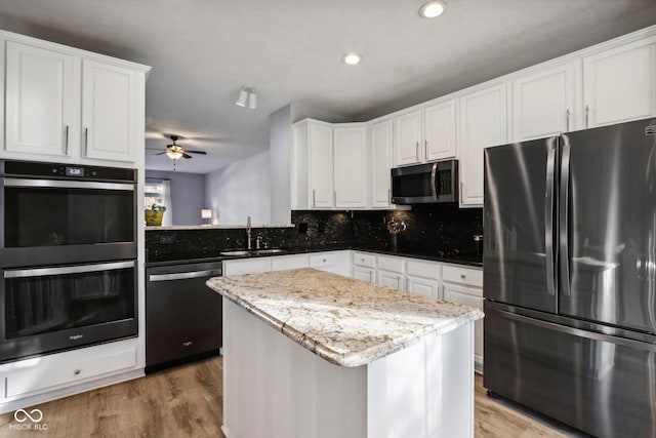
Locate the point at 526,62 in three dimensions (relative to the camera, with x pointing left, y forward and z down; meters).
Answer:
(-1.72, 2.76, -1.36)

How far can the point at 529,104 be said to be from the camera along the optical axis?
240 centimetres

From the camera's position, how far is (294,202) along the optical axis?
389 centimetres

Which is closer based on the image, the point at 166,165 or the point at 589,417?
the point at 589,417

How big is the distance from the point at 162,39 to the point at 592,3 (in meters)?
2.97

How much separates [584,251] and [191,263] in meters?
2.78

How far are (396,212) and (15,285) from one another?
350cm

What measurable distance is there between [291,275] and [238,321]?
399mm

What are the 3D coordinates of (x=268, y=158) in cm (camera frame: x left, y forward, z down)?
(127, 673, -128)

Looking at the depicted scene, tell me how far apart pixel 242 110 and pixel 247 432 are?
3.71 metres

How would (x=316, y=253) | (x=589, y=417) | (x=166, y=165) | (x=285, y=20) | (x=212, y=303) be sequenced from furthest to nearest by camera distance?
(x=166, y=165), (x=316, y=253), (x=212, y=303), (x=285, y=20), (x=589, y=417)

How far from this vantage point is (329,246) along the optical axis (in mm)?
3908

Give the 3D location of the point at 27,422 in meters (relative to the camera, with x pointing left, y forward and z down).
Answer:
(1.87, 1.98, 1.26)

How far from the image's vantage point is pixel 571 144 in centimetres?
183

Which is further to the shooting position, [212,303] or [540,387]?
[212,303]

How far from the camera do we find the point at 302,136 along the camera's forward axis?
385 centimetres

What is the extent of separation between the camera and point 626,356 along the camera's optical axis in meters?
1.66

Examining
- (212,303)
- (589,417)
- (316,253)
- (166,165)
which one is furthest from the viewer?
(166,165)

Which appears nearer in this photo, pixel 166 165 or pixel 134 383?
pixel 134 383

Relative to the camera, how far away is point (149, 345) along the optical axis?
2527 mm

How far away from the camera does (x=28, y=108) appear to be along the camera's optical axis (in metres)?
2.10

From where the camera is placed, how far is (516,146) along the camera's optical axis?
2.08 meters

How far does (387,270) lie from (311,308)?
2.24 m
